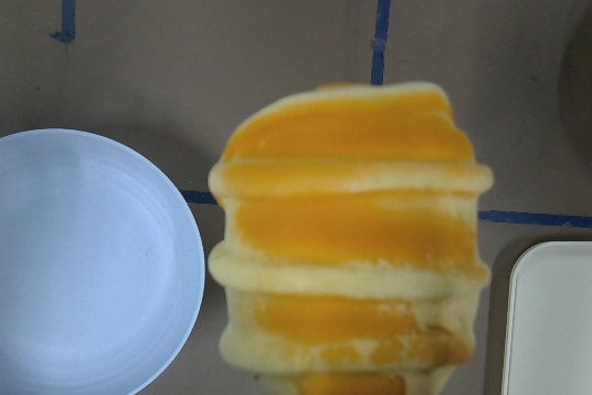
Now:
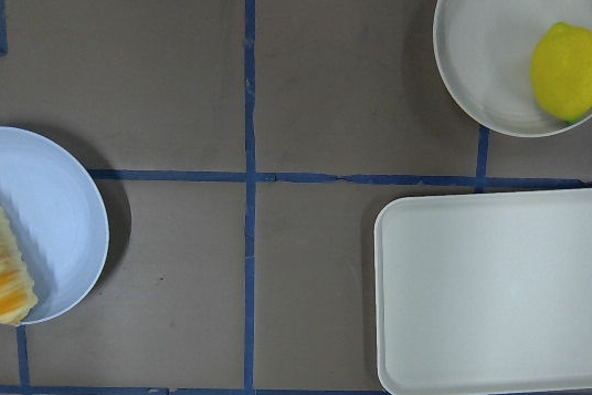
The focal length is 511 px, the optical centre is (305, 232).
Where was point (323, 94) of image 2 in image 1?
[462, 112]
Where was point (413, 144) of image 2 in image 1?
[563, 178]
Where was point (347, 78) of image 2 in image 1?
[493, 94]
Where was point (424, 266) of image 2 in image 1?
[562, 322]
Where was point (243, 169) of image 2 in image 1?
hidden
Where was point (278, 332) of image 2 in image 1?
hidden
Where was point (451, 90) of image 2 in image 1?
out of view
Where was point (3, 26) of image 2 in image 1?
[73, 3]
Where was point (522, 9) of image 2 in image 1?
out of view
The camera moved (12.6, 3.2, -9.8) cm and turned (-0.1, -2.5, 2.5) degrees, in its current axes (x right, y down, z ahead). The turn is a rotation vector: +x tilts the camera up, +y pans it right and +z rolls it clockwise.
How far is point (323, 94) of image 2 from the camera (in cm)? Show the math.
Same point in image 1: (462, 112)
Lens distortion: small
Corrected for the turn = (462, 112) rotated by (0.1, 2.5, -2.5) degrees = (481, 102)
Parallax in x = 481 − 323 = 158 px
Pixels from centre = 481 − 305 = 176 px
Depth = (focal length × move right − pixels from centre × move ahead) ÷ parallax = (511 × 12.6 − 176 × (-9.8)) ÷ 158 = (6438.6 − (-1724.8)) ÷ 158 = 8163.4 ÷ 158 = 51.7 cm
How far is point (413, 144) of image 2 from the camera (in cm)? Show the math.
Same point in image 1: (563, 178)
Lens distortion: small
Corrected for the turn = (563, 178) rotated by (0.1, 2.5, -2.5) degrees = (589, 164)
Parallax in x = 589 − 413 = 176 px
Pixels from centre = 589 − 305 = 284 px
Depth = (focal length × move right − pixels from centre × move ahead) ÷ parallax = (511 × 12.6 − 284 × (-9.8)) ÷ 176 = (6438.6 − (-2783.2)) ÷ 176 = 9221.8 ÷ 176 = 52.4 cm
